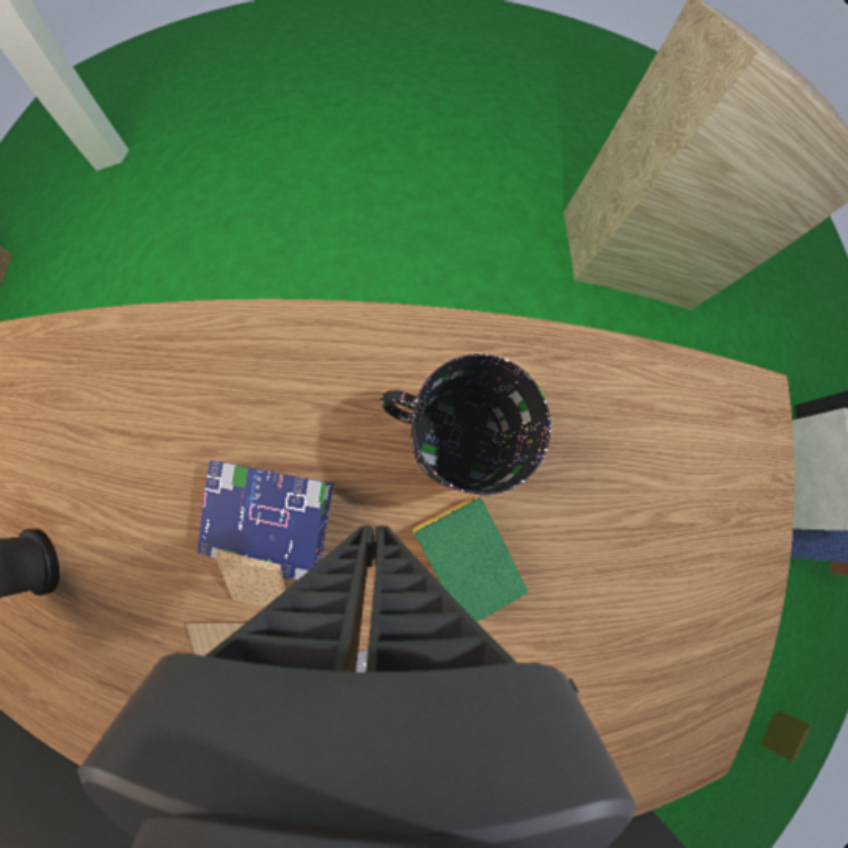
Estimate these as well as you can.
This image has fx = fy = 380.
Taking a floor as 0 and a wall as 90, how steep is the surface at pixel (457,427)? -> Roughly 0 degrees.
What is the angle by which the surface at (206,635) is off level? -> Roughly 0 degrees.
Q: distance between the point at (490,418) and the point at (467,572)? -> Roughly 14.7 cm.
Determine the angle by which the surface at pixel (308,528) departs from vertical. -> Roughly 90 degrees.
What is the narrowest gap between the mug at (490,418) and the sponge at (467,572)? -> Roughly 1.0 cm.
